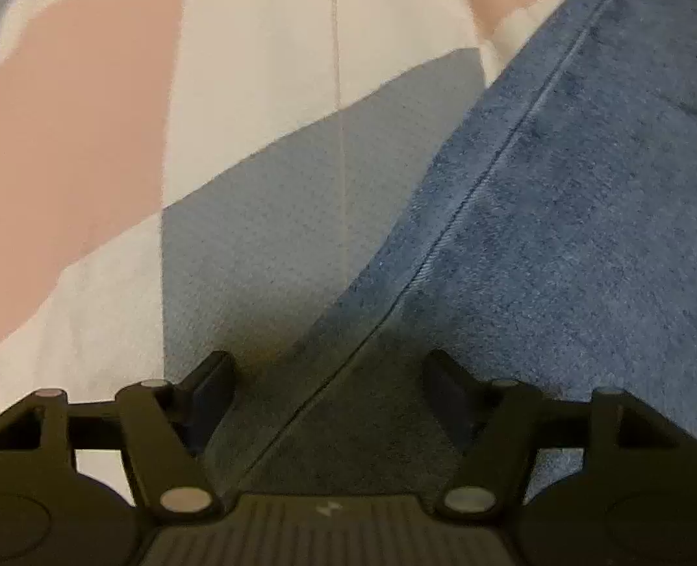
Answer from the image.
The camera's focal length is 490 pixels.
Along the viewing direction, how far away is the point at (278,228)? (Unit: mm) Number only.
130

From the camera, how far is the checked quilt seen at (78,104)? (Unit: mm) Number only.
137

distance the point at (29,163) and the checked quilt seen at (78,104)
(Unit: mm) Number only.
26

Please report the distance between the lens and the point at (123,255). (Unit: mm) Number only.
130

